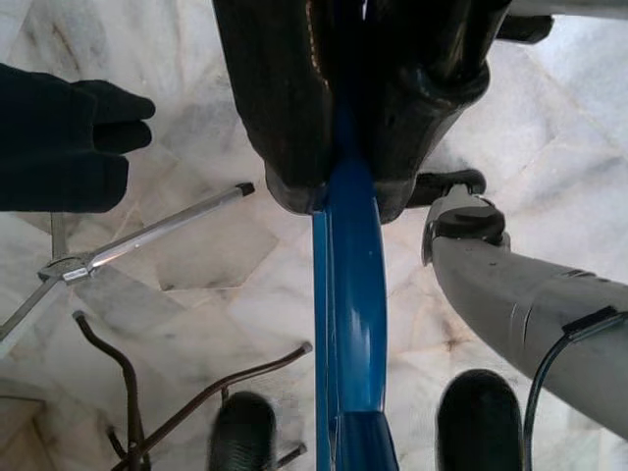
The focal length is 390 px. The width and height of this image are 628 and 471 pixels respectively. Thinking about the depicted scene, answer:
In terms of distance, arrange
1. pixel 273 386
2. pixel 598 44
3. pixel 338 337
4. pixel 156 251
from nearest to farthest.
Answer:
1. pixel 338 337
2. pixel 598 44
3. pixel 156 251
4. pixel 273 386

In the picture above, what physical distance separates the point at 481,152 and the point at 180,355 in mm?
864

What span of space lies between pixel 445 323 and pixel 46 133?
870 mm

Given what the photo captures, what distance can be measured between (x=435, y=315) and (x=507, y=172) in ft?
1.18

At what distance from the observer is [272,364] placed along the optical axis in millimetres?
926

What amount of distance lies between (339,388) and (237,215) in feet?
2.62

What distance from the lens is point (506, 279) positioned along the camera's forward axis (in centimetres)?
30.8

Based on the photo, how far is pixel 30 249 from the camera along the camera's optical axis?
0.93 meters

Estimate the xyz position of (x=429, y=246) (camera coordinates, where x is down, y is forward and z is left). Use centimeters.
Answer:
(0.5, 48.9, -14.3)

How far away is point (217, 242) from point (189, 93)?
0.32 metres

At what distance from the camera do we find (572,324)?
0.731ft

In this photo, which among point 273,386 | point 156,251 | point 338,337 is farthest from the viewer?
point 273,386

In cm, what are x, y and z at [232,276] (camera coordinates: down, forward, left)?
(7.7, 91.5, 19.0)

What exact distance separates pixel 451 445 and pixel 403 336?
2.971 ft

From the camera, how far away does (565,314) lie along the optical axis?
0.25 m

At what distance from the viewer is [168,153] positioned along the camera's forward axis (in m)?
0.81

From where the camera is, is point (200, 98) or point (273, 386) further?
point (273, 386)

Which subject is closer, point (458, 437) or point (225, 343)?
point (458, 437)

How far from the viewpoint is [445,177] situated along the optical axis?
0.72 metres

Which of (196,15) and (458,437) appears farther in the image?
(196,15)

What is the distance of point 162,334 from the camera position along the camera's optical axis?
1.00 metres

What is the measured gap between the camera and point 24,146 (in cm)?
24.0

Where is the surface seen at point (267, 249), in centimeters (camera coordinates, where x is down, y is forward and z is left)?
(1.5, 88.1, 10.4)
